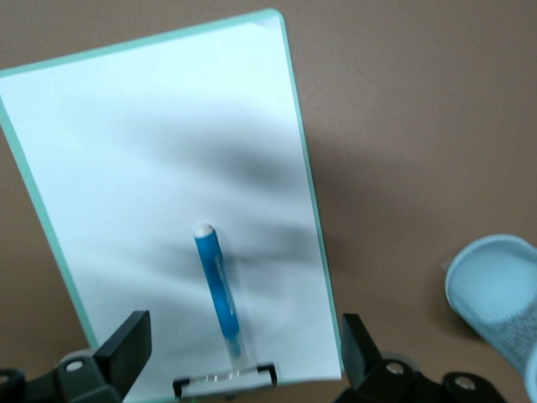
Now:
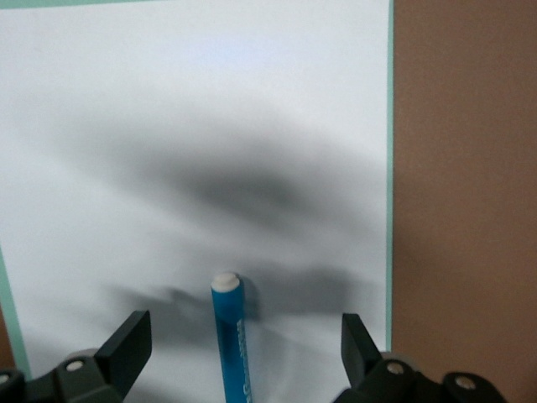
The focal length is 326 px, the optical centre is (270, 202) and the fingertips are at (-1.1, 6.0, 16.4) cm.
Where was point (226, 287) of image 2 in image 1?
[203, 234]
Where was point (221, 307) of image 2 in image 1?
[202, 250]
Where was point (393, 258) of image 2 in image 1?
[319, 202]
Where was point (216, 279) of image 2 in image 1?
[196, 229]
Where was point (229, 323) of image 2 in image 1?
[210, 262]
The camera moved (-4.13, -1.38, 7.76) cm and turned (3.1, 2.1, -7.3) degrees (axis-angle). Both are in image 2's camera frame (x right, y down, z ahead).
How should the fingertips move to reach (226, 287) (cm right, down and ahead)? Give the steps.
Same point in image 1: (203, 234)
Lens distortion: small
With the camera's turn undone = (203, 234) rotated by (-3.1, -2.1, 7.3) degrees = (185, 243)
Disparity in y = 243 - 287 = -44 px
Pixels from centre = 243 - 202 = 41 px
Depth = (focal length * move down - pixels from centre * move ahead) / disparity = (326 * (-1.38) - 41 * 7.76) / (-44) = (-449.88 - 318.16) / (-44) = -768.04 / (-44) = 17.5 cm
Right of the camera = (x - centre x) * depth / focal length = (226 - 270) * 17.5 / 326 = -2.4 cm
Down from the camera = (y - centre y) * depth / focal length = (287 - 202) * 17.5 / 326 = 4.6 cm
From the fingertips = (right, down, depth) - fingertips = (-2.4, 4.6, 17.5) - (-1.1, 6.0, 16.4) = (-1.3, -1.4, 1.1) cm
Between the fingers? maybe
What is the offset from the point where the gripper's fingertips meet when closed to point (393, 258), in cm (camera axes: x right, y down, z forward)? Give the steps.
Same point in image 1: (319, 202)
Lens distortion: small
With the camera's turn undone = (319, 202) rotated by (-3.1, -2.1, 7.3) degrees = (305, 225)
Disparity in x = 305 - 393 = -88 px
Pixels from centre = 305 - 270 = 35 px
Depth = (focal length * move right - pixels from centre * move ahead) / disparity = (326 * (-4.13) - 35 * 7.76) / (-88) = (-1346.38 - 271.6) / (-88) = -1617.98 / (-88) = 18.4 cm
Right of the camera = (x - centre x) * depth / focal length = (393 - 270) * 18.4 / 326 = 6.9 cm
Down from the camera = (y - centre y) * depth / focal length = (258 - 202) * 18.4 / 326 = 3.2 cm
From the fingertips = (right, down, depth) - fingertips = (6.9, 3.2, 18.4) - (-1.1, 6.0, 16.4) = (8.0, -2.8, 2.0) cm
Between the fingers? no
